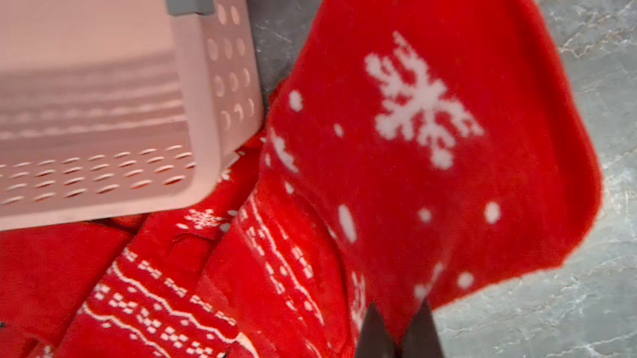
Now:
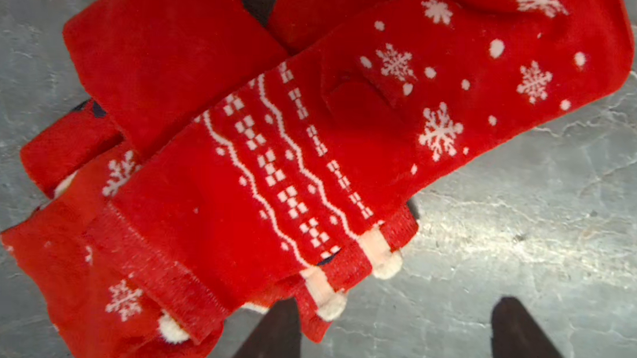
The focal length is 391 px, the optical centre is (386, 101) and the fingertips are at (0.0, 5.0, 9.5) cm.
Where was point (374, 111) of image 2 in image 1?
[207, 252]
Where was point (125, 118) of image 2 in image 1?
[32, 326]
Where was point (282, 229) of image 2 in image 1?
out of view
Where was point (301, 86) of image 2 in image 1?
[147, 257]
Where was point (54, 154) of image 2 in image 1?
out of view
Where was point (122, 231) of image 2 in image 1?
out of view
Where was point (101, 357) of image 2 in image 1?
out of view
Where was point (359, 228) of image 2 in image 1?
[233, 333]
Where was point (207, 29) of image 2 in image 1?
[64, 245]
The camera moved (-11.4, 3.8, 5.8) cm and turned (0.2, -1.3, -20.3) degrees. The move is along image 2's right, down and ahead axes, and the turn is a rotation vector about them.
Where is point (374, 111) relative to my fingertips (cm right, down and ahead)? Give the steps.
Match in image 1: (207, 252)
Lens distortion: small
Without the rotation = (207, 252) rotated by (-0.2, 1.3, 20.3) degrees = (176, 183)
Disparity in x = 176 - 374 = -198 px
Pixels from centre = 176 - 386 = -210 px
Depth = (focal length * move right - pixels from centre * move ahead) / disparity = (391 * (-11.4) - (-210) * 5.8) / (-198) = (-4457.4 - (-1218)) / (-198) = -3239.4 / (-198) = 16.4 cm
Right of the camera = (x - centre x) * depth / focal length = (374 - 386) * 16.4 / 391 = -0.5 cm
Down from the camera = (y - centre y) * depth / focal length = (111 - 101) * 16.4 / 391 = 0.4 cm
From the fingertips = (right, down, depth) - fingertips = (-0.5, 0.4, 16.4) - (0.0, 5.0, 9.5) = (-0.5, -4.6, 6.9) cm
Between the fingers? no
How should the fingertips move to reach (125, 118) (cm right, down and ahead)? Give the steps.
Match in image 1: (32, 326)
Lens distortion: small
Without the rotation = (32, 326) rotated by (-0.2, 1.3, 20.3) degrees = (-7, 190)
Disparity in x = -7 - 125 = -132 px
Pixels from centre = -7 - 386 = -393 px
Depth = (focal length * move right - pixels from centre * move ahead) / disparity = (391 * (-11.4) - (-393) * 5.8) / (-132) = (-4457.4 - (-2279.4)) / (-132) = -2178 / (-132) = 16.5 cm
Right of the camera = (x - centre x) * depth / focal length = (125 - 386) * 16.5 / 391 = -11.0 cm
Down from the camera = (y - centre y) * depth / focal length = (118 - 101) * 16.5 / 391 = 0.7 cm
From the fingertips = (right, down, depth) - fingertips = (-11.0, 0.7, 16.5) - (0.0, 5.0, 9.5) = (-11.0, -4.3, 7.0) cm
Between the fingers? no
